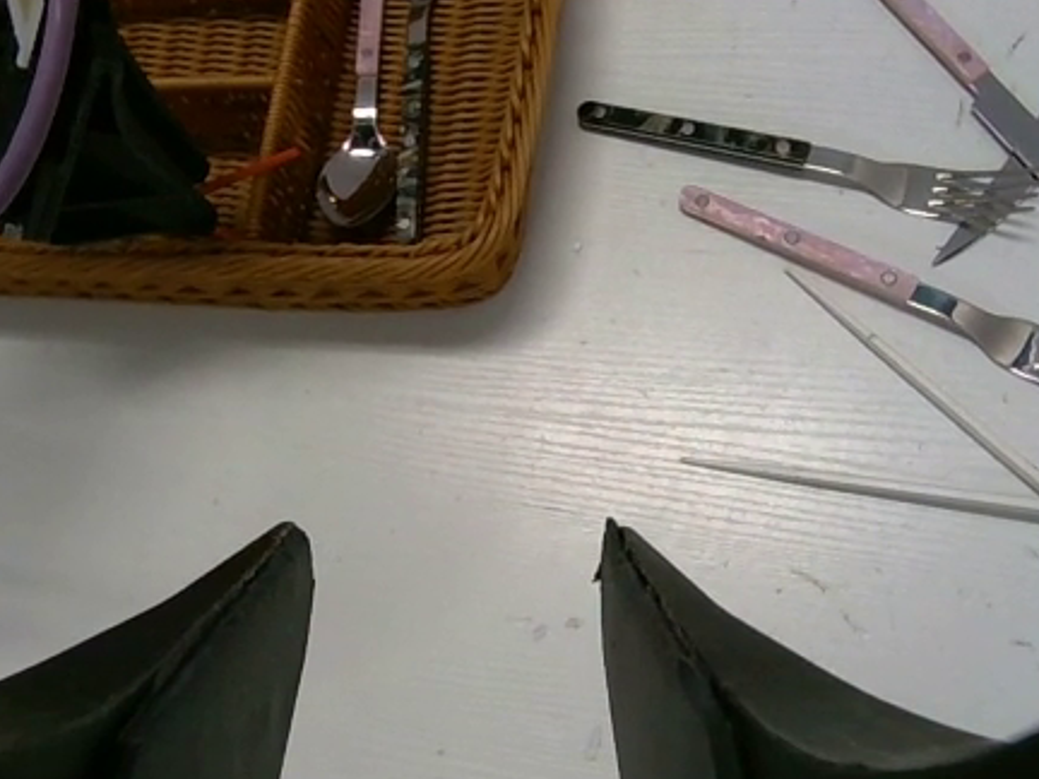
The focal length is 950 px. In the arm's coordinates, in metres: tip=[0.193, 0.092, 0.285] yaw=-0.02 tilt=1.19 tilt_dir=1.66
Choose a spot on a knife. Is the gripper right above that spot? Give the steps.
Knife: pixel (1004, 114)
Where the gripper would land: (635, 655)
Offset right in the image ≈ 0.177 m
Offset up in the image ≈ 0.240 m
Image right, in the arm's axes = (cos(yaw), sin(yaw)) = (cos(-0.02), sin(-0.02)) = (1.000, -0.020)
Image up, in the arm's axes = (-sin(yaw), cos(yaw)) = (0.020, 1.000)
Move = offset right × image right + offset up × image up = 0.177 × (1.000, -0.020) + 0.240 × (0.020, 1.000) = (0.182, 0.236) m
Goal = tip + move = (0.193, 0.092) + (0.182, 0.236) = (0.375, 0.328) m
Distance to move = √(0.182² + 0.236²) = 0.298 m
Lined up (within 0.02 m)? 0.298 ≥ 0.02, so no
